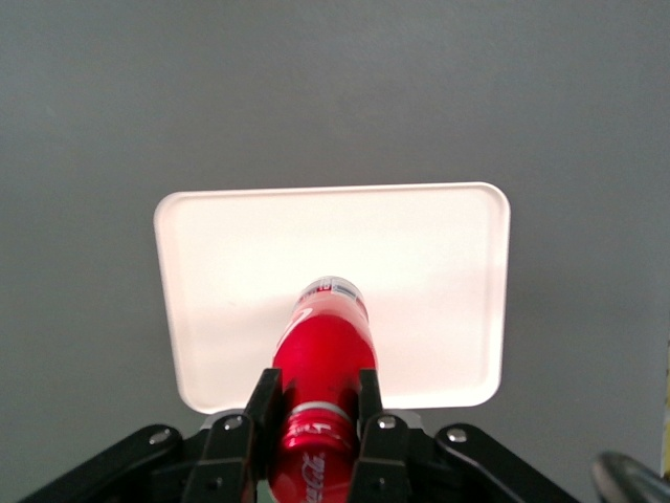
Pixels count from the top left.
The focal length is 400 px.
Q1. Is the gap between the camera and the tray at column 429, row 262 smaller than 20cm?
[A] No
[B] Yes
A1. [A] No

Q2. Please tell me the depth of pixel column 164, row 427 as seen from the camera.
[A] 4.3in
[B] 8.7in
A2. [A] 4.3in

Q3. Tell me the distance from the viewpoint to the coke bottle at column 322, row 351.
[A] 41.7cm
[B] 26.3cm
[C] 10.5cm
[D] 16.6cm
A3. [D] 16.6cm

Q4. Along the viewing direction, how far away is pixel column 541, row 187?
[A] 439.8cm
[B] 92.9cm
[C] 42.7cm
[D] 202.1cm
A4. [C] 42.7cm

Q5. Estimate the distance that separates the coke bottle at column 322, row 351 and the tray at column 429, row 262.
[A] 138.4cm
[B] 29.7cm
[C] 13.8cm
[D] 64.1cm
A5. [B] 29.7cm

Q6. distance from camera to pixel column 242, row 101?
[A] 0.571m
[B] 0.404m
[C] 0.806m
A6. [B] 0.404m

